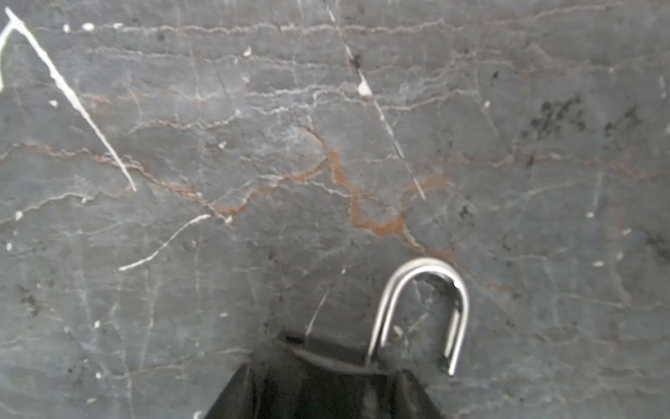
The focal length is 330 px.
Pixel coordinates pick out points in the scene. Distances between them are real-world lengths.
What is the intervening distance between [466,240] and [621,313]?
0.048 m

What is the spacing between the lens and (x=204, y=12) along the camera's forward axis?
99 millimetres

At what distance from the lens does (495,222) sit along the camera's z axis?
0.098 m

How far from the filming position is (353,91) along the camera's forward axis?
0.098m

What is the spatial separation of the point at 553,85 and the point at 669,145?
36 mm

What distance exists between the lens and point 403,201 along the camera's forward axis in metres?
0.099

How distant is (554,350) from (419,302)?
0.132 feet

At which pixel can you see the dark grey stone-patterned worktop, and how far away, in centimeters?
(588, 55), 9.7 centimeters

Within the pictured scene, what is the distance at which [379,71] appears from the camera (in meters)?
0.098

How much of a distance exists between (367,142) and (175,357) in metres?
0.085

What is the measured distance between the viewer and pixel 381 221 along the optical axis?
99 mm

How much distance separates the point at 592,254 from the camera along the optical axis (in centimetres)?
9.8

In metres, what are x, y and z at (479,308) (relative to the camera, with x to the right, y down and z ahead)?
(0.042, 0.027, 0.099)

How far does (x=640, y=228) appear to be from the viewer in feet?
0.320

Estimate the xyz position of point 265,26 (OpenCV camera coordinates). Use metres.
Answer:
(-0.022, -0.053, 0.099)
